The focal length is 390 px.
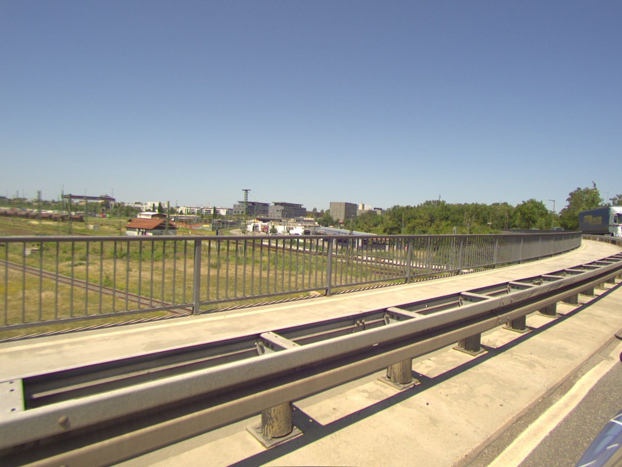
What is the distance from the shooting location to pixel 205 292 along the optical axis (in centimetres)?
4543

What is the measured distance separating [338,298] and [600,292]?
38.3m

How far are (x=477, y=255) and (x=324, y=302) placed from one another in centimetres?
3386

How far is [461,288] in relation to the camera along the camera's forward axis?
772 centimetres

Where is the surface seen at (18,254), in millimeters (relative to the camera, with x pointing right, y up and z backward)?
(-55064, -3733, -72883)

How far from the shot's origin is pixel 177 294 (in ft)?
145

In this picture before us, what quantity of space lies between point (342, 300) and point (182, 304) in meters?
17.8

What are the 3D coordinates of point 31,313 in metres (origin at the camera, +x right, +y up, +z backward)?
(-24.69, -6.77, -34.29)

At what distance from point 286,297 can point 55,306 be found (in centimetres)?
2277

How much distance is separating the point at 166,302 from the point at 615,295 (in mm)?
40914

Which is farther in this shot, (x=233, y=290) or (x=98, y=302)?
(x=233, y=290)

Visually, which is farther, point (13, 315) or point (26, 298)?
point (26, 298)

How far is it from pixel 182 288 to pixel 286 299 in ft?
44.3

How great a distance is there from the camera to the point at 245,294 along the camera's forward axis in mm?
45718

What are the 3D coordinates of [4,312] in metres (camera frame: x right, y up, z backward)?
(-26.80, -6.66, -33.98)

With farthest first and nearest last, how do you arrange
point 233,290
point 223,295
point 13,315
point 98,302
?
point 233,290, point 223,295, point 98,302, point 13,315

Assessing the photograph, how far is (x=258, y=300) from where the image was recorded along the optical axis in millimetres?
42420

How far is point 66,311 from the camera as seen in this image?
3535 cm

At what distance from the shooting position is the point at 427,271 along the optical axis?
28.1ft

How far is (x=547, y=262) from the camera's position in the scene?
13.4 meters

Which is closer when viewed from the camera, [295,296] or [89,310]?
[89,310]

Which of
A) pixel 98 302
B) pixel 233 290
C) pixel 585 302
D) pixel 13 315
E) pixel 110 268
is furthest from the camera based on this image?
pixel 110 268

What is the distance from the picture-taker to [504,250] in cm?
1170
